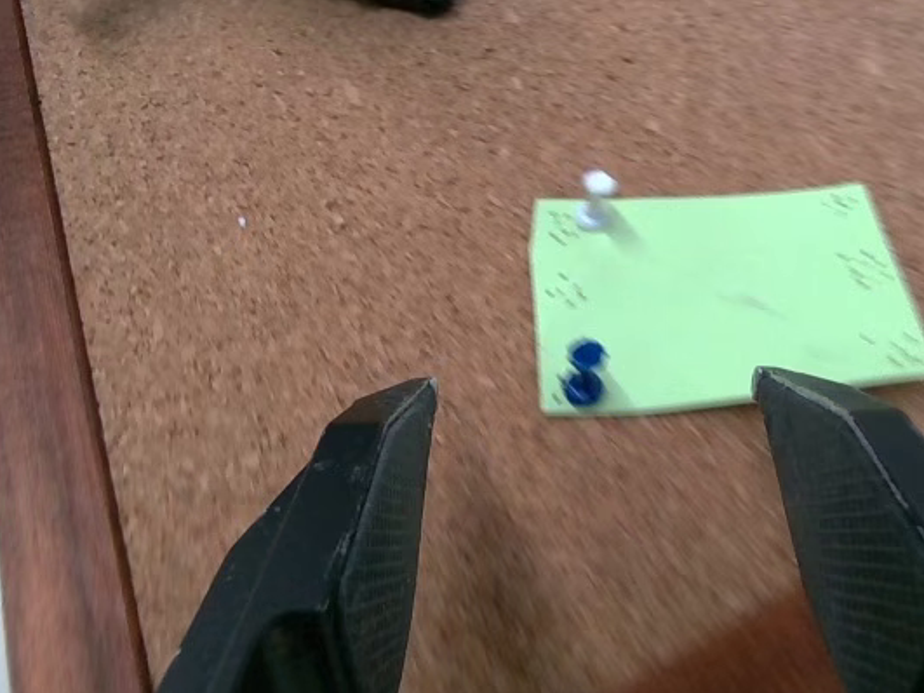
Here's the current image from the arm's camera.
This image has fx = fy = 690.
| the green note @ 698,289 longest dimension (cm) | 7.8 |
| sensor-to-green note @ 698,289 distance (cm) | 14.3 |
